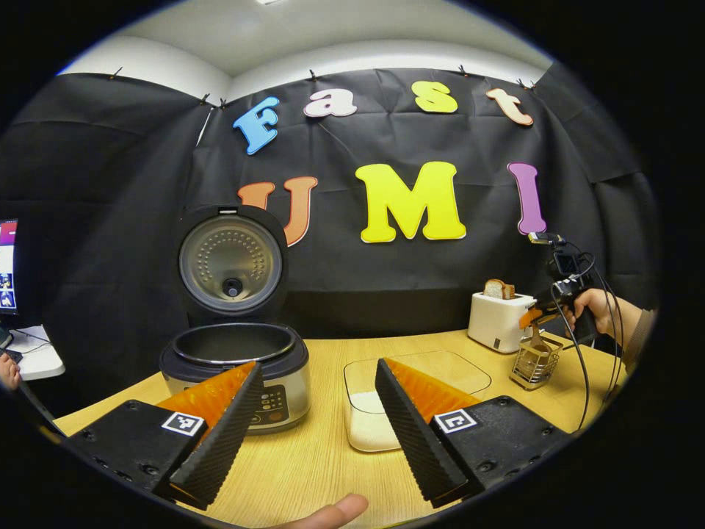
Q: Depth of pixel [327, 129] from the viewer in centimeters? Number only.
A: 73.5
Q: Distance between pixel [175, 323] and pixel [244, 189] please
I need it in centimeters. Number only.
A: 66.9
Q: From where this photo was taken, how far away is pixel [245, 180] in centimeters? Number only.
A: 79.8
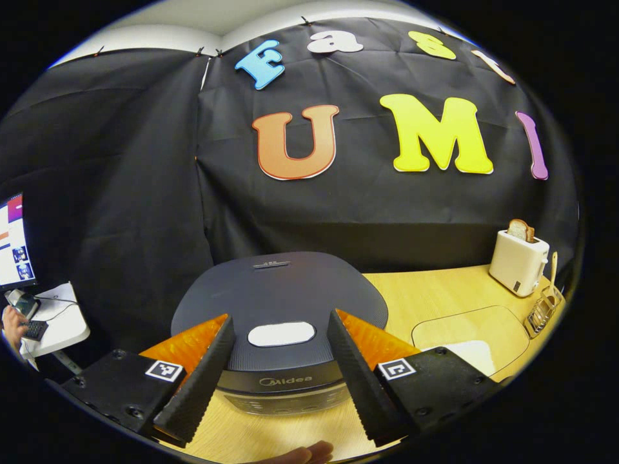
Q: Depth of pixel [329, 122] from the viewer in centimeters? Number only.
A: 56.3
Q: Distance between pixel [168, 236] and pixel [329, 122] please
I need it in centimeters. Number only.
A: 73.6
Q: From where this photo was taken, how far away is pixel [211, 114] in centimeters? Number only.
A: 66.1
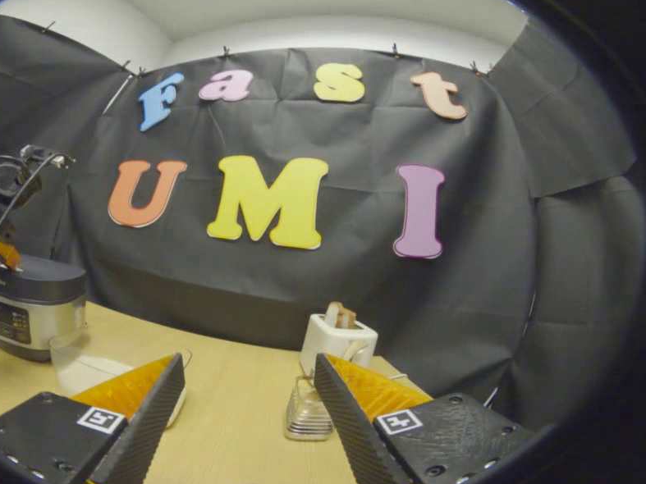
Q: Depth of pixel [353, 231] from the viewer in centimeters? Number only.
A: 77.3
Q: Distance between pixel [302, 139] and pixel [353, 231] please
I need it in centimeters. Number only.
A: 38.9
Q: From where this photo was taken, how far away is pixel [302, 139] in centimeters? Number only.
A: 85.5
